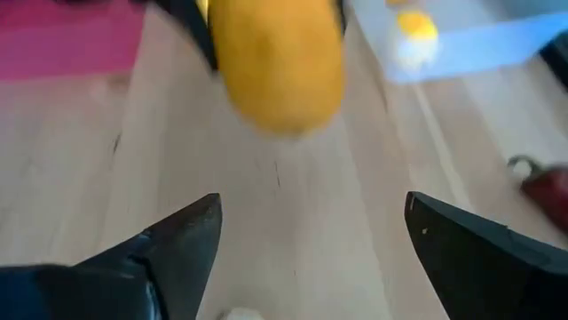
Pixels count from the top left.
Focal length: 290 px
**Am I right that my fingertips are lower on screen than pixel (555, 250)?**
no

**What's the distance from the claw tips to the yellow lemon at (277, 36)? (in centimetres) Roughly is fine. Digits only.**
6

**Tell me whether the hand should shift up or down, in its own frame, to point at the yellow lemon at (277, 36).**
up

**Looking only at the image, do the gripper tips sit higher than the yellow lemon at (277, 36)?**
no

